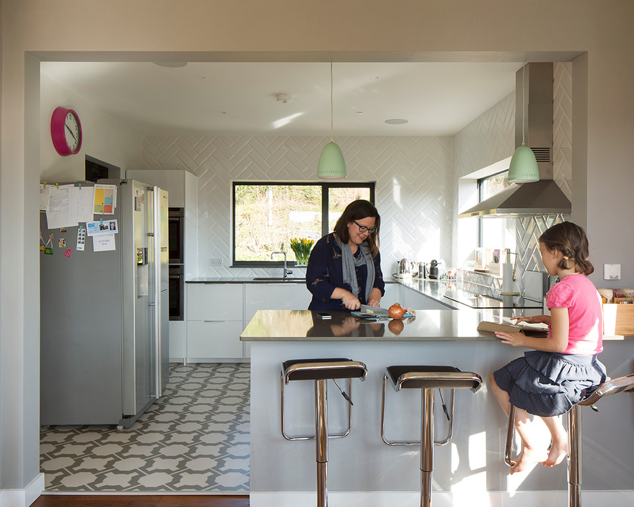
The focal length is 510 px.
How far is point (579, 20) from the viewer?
2.42 m

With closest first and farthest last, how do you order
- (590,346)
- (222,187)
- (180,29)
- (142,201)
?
1. (590,346)
2. (180,29)
3. (142,201)
4. (222,187)

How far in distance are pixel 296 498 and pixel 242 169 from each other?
405cm

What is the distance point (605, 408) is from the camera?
249 cm

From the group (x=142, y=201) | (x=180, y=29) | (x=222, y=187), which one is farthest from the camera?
(x=222, y=187)

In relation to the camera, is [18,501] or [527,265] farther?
[527,265]

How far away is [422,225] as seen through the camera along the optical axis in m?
5.82

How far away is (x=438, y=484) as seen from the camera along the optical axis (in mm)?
2467

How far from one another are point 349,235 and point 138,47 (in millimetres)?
1482

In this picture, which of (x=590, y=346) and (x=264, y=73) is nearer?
(x=590, y=346)

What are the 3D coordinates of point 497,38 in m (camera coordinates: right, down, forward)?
(0.86, -1.02, 2.41)

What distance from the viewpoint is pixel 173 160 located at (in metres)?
5.78

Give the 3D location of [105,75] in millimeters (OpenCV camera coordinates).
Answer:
(-1569, -1322, 3748)

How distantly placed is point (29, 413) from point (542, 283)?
3208 mm

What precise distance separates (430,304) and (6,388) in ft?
9.89

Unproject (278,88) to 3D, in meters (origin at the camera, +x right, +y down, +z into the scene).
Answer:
(-0.31, -1.32, 4.04)

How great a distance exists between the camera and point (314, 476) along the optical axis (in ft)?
8.00

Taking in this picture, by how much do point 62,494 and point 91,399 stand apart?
3.22ft

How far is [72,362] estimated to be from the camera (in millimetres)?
3506

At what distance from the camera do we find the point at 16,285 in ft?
8.07

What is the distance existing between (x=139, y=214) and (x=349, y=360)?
2.18 meters

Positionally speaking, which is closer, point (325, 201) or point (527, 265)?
point (527, 265)

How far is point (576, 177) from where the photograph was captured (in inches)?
101
